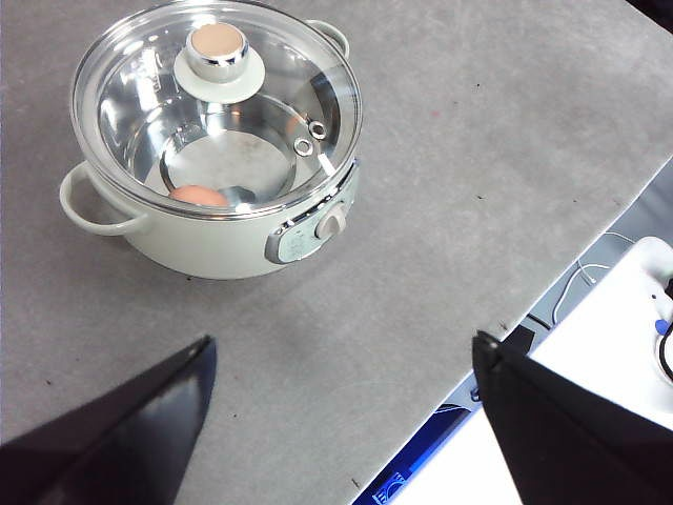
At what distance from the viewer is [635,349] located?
1.726ft

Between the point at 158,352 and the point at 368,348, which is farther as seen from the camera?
the point at 368,348

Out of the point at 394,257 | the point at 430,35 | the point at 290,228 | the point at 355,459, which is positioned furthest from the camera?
the point at 430,35

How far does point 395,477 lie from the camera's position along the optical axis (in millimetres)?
439

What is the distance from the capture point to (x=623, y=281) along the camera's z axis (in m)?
0.57

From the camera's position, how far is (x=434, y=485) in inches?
17.41

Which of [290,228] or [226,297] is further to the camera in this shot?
[226,297]

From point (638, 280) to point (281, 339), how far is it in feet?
1.40

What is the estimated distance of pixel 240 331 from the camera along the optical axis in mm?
462

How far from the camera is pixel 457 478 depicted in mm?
449

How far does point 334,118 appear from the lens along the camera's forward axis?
1.476 ft

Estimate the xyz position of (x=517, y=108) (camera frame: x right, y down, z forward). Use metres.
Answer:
(0.234, -0.195, 0.647)

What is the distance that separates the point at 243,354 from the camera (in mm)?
453

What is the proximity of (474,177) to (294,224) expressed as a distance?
0.942 ft

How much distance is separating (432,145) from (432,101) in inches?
2.87

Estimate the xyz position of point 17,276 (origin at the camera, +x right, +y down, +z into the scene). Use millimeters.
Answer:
(-308, 22, 452)

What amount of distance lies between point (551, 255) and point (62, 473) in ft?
1.83

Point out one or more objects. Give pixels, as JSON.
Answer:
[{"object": "lid", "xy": [216, 105]}, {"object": "reddish-brown egg", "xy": [198, 196]}]
